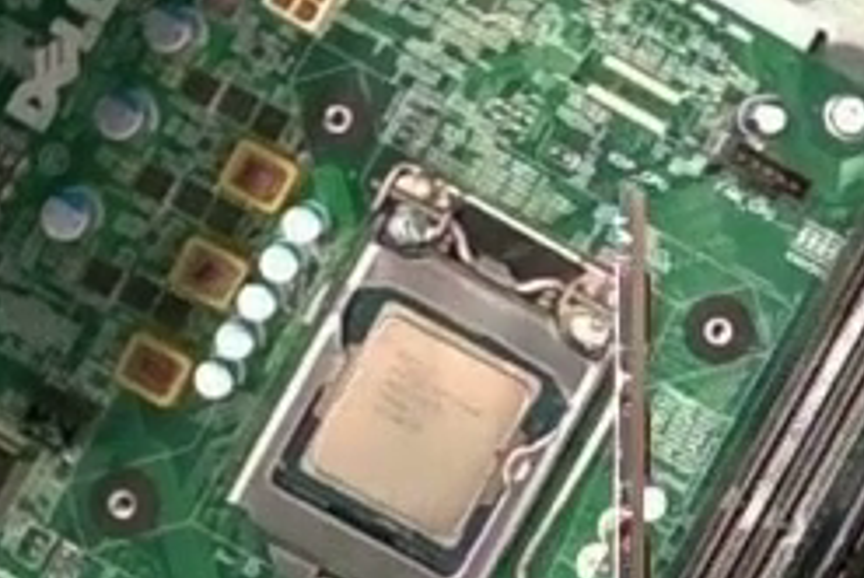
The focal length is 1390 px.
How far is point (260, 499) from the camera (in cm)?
23.2
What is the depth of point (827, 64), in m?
0.243
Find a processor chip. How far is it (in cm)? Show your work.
Position in the image: (425, 408)
Edge pixels: (375, 508), (464, 341)
Span in pixels = √((464 - 375)² + (508 - 341)²) = 189 px
Actual span ≈ 3.2 cm
Distance from the camera = focal length × actual span / span in pixels = 1390 × 3.2 / 189 = 23.5 cm
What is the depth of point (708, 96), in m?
0.242
